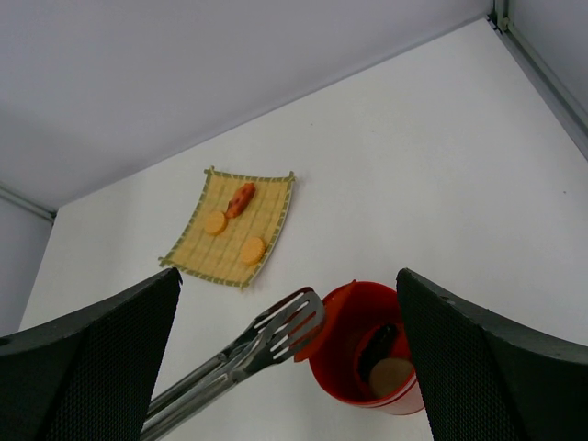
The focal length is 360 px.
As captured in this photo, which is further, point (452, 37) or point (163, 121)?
point (163, 121)

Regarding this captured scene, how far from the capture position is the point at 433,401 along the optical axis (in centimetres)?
11.1

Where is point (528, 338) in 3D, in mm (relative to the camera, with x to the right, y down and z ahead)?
(52, 26, 79)

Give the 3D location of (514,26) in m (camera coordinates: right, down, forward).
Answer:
(0.386, -0.345, 0.621)

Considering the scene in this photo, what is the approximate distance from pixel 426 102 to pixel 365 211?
0.223 metres

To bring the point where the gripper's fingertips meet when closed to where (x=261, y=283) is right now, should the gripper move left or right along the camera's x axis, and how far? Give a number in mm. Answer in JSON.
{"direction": "left", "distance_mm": 48}

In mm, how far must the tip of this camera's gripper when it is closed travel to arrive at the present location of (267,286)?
424

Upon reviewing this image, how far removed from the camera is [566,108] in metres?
0.511

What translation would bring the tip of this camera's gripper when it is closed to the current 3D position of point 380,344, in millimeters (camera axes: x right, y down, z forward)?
(105, 120, 268)

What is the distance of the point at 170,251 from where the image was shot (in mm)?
671

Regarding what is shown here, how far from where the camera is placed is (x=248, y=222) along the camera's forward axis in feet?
2.100

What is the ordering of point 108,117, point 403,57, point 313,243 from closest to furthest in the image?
point 313,243 → point 403,57 → point 108,117

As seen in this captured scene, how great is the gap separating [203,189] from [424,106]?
438mm

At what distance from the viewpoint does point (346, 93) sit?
2.283ft

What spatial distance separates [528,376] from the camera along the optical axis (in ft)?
0.217

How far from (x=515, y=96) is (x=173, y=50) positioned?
0.587 metres

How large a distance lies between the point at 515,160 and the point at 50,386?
555mm

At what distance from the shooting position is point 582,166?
1.454 ft

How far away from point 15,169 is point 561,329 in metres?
1.116

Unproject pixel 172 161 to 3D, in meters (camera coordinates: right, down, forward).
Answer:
(-0.287, -0.147, 0.846)

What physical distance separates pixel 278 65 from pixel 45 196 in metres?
0.730

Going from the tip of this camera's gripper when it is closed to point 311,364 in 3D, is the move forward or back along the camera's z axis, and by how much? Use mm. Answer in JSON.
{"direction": "forward", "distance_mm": 181}

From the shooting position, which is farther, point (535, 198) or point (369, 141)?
point (369, 141)

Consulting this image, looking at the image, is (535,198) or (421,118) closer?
(535,198)

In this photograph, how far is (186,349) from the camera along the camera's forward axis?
0.574 meters

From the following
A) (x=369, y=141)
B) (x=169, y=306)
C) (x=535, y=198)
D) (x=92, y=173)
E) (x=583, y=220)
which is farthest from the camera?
(x=92, y=173)

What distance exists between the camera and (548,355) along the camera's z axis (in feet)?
0.213
